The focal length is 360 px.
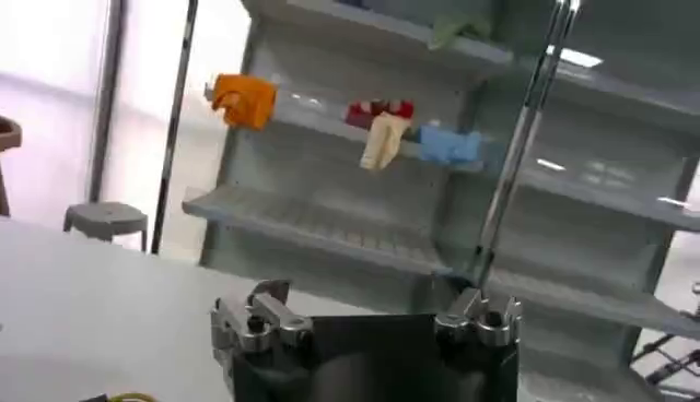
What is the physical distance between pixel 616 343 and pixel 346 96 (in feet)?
5.105

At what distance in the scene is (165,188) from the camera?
1045 millimetres

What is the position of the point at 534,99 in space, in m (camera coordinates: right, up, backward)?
(0.487, 0.292, -0.973)

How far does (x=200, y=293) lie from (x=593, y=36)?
1357 mm

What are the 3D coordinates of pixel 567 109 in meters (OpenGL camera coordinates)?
(0.808, 0.373, -1.364)

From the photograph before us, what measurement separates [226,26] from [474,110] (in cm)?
108.4

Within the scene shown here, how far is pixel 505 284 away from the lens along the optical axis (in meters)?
1.184

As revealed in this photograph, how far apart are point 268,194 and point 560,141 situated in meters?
1.175

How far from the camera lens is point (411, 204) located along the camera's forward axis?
1.502 m

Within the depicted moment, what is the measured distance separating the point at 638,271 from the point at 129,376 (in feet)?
6.137

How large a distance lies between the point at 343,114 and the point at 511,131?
612mm

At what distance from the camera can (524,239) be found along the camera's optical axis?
148.0 cm

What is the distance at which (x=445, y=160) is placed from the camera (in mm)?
1107

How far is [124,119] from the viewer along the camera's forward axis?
5.616 ft

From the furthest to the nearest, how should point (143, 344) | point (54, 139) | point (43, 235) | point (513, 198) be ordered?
1. point (54, 139)
2. point (513, 198)
3. point (43, 235)
4. point (143, 344)

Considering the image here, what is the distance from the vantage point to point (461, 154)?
1.089 meters

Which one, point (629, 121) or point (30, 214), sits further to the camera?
point (30, 214)

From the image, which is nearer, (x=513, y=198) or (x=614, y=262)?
(x=513, y=198)

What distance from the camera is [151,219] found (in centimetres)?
176.9

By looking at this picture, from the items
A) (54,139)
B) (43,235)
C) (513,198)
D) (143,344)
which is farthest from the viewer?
(54,139)

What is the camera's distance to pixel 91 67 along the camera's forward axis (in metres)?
1.681

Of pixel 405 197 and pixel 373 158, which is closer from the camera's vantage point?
pixel 373 158

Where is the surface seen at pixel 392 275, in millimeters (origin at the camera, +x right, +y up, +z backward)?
(159, -284, -1525)
